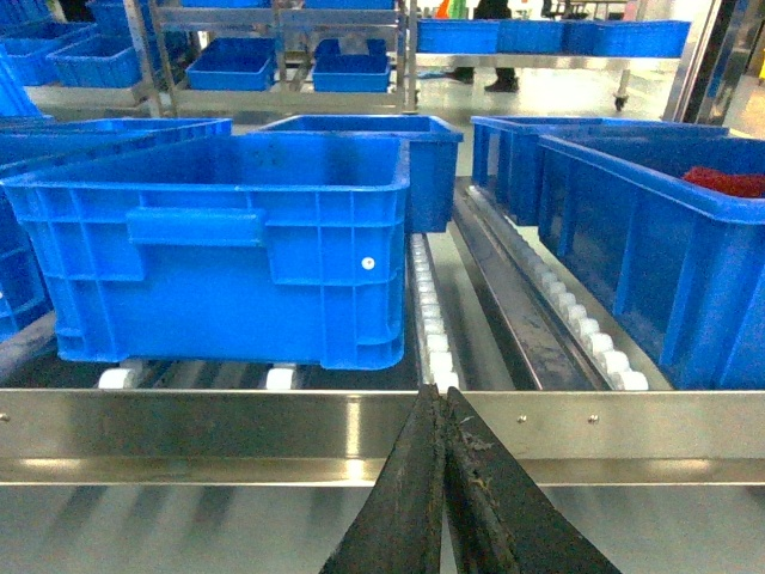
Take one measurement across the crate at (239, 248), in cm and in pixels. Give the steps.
Actual size: about 30.2 cm
Edges: (33, 242), (403, 254)
Apparent size = sqrt((403 - 33)^2 + (254 - 242)^2) = 370 px
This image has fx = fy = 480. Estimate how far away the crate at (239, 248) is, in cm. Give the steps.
Distance from the camera = focal length * actual size / apparent size = 480 * 30.2 / 370 = 39.2 cm
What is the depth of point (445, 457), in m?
0.080
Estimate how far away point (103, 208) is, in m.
0.368
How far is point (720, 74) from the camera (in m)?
0.984
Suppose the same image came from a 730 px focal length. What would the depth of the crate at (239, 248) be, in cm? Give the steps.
Distance from the camera = focal length * actual size / apparent size = 730 * 30.2 / 370 = 59.6 cm
